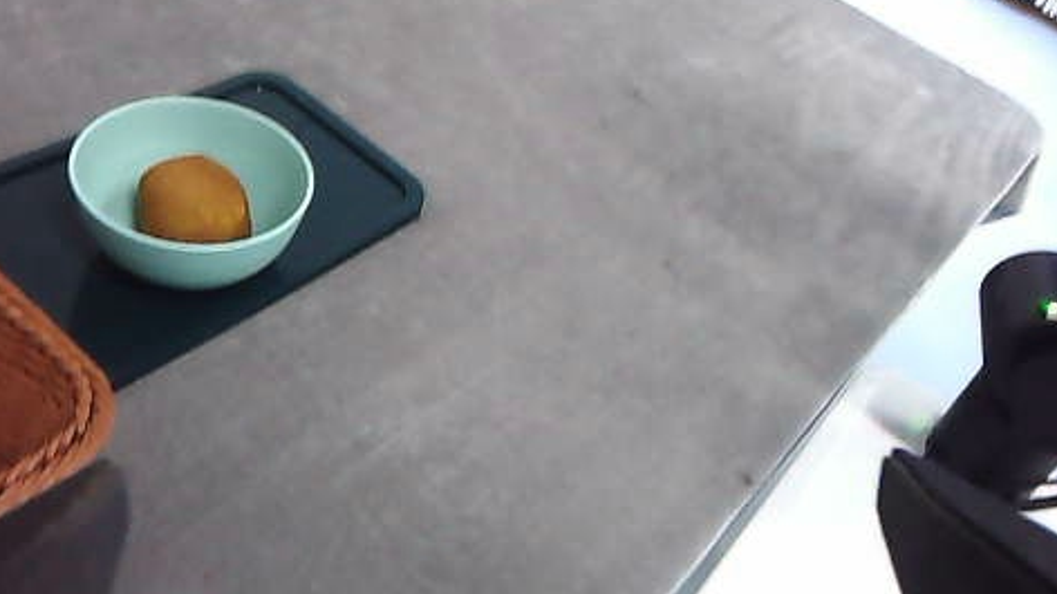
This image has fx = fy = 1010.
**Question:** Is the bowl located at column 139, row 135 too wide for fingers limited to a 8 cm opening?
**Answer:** yes

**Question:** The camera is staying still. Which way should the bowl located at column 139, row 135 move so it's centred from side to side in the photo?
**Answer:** right

